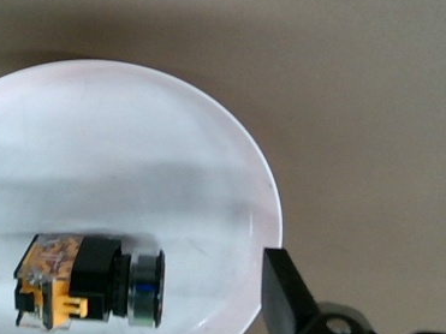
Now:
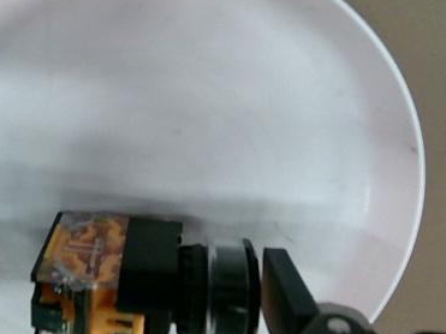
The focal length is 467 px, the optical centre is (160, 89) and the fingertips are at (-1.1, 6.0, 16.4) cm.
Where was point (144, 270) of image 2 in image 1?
[87, 271]
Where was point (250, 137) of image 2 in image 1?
[165, 180]
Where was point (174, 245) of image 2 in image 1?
[110, 255]
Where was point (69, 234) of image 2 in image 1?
[41, 249]
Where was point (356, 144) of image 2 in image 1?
[237, 183]
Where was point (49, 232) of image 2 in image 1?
[28, 247]
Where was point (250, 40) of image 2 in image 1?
[159, 117]
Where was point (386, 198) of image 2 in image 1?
[260, 219]
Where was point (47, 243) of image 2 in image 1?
[26, 254]
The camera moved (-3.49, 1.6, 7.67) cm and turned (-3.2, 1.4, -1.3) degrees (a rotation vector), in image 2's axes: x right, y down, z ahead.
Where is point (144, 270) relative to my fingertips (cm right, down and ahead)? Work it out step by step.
Match in image 1: (87, 271)
Lens distortion: small
Corrected for the turn = (87, 271) rotated by (3.2, -1.4, 1.3) degrees = (73, 240)
Disparity in x = 73 − 144 = -71 px
Pixels from centre = 73 − 160 = -87 px
Depth = (focal length × move right − pixels from centre × move ahead) ÷ disparity = (467 × (-3.49) − (-87) × 7.67) ÷ (-71) = (-1629.83 − (-667.29)) ÷ (-71) = -962.54 ÷ (-71) = 13.6 cm
Right of the camera = (x − centre x) × depth ÷ focal length = (144 − 160) × 13.6 ÷ 467 = -0.5 cm
Down from the camera = (y − centre y) × depth ÷ focal length = (270 − 89) × 13.6 ÷ 467 = 5.3 cm
Offset = (right, down, depth) − fingertips = (-0.5, 5.3, 13.6) − (-1.1, 6.0, 16.4) = (0.6, -0.7, -2.8) cm
Between the fingers? maybe
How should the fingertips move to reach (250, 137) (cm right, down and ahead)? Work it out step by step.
Match in image 1: (165, 180)
Lens distortion: small
Corrected for the turn = (165, 180) rotated by (3.2, -1.4, 1.3) degrees = (152, 153)
Disparity in x = 152 − 250 = -98 px
Pixels from centre = 152 − 160 = -8 px
Depth = (focal length × move right − pixels from centre × move ahead) ÷ disparity = (467 × (-3.49) − (-8) × 7.67) ÷ (-98) = (-1629.83 − (-61.36)) ÷ (-98) = -1568.47 ÷ (-98) = 16.0 cm
Right of the camera = (x − centre x) × depth ÷ focal length = (250 − 160) × 16.0 ÷ 467 = 3.1 cm
Down from the camera = (y − centre y) × depth ÷ focal length = (137 − 89) × 16.0 ÷ 467 = 1.6 cm
Offset = (right, down, depth) − fingertips = (3.1, 1.6, 16.0) − (-1.1, 6.0, 16.4) = (4.2, -4.4, -0.4) cm
Between the fingers? no
